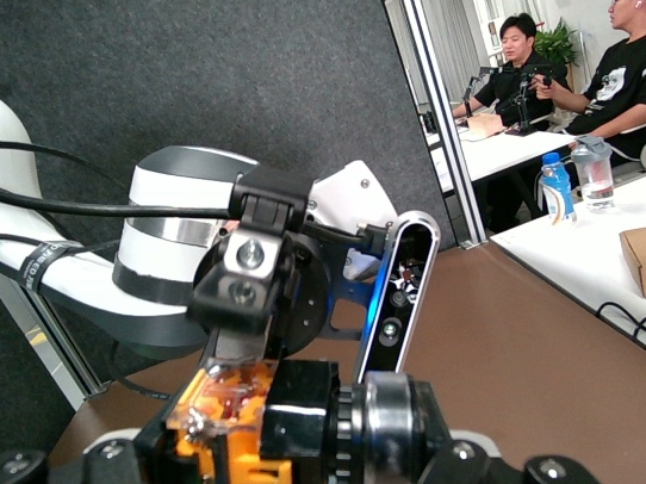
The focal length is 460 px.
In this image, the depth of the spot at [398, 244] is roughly 22.2 cm.
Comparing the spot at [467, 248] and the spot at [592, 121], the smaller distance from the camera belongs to the spot at [467, 248].
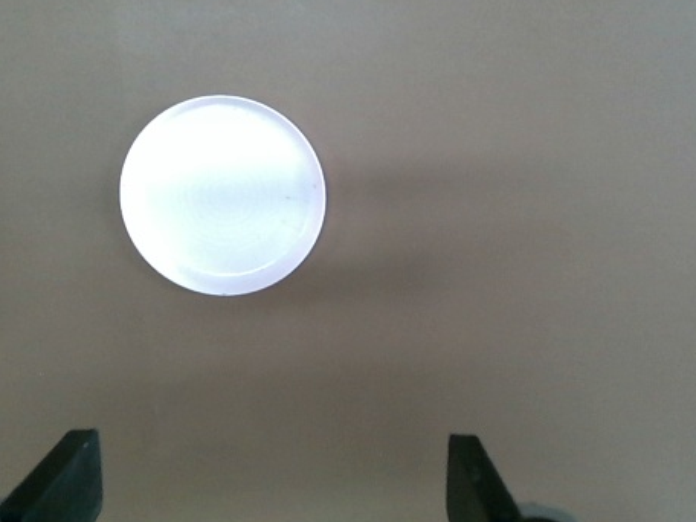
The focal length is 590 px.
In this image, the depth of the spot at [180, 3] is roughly 49.0 cm.
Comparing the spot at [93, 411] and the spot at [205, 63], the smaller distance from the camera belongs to the spot at [205, 63].
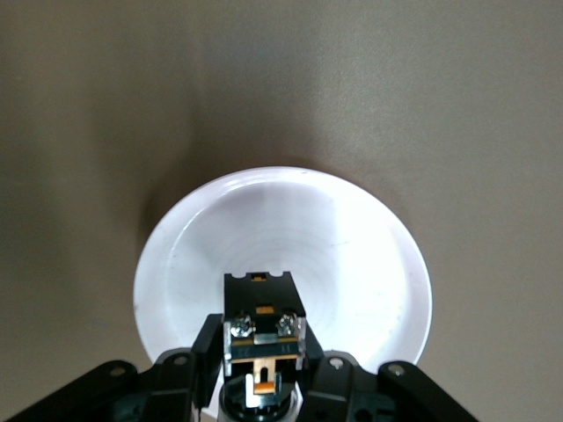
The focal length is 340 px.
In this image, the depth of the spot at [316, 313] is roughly 22.9 cm.
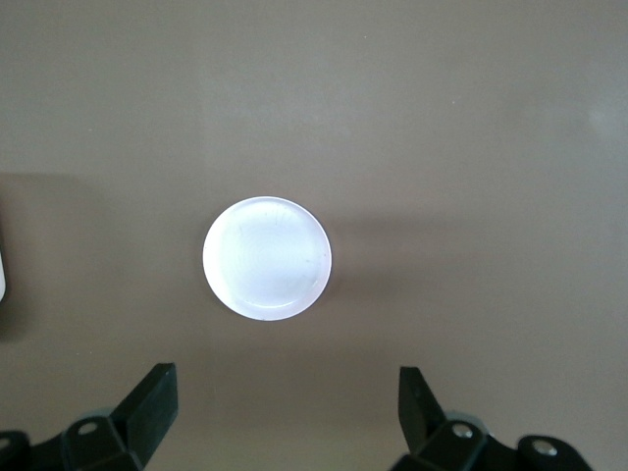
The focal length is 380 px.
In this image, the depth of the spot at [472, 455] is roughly 9.5 cm.
